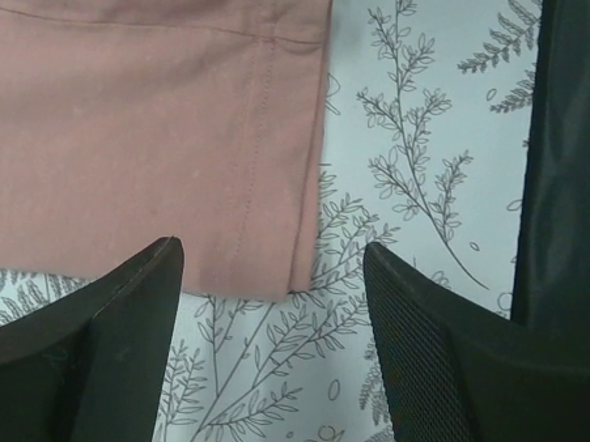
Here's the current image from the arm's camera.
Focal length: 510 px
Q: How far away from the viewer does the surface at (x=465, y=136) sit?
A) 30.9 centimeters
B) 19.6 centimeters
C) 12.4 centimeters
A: B) 19.6 centimeters
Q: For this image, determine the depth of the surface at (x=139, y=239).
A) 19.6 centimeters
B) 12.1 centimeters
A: A) 19.6 centimeters
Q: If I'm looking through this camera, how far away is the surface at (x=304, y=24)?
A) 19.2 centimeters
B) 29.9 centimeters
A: A) 19.2 centimeters
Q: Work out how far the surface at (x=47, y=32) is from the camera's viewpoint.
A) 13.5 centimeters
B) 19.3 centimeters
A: B) 19.3 centimeters
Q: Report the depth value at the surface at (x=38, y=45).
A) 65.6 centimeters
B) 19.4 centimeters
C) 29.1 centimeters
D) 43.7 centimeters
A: B) 19.4 centimeters
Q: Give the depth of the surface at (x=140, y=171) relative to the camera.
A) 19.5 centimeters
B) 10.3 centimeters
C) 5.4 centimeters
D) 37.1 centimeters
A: A) 19.5 centimeters
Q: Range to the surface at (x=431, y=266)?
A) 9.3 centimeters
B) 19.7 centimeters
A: B) 19.7 centimeters
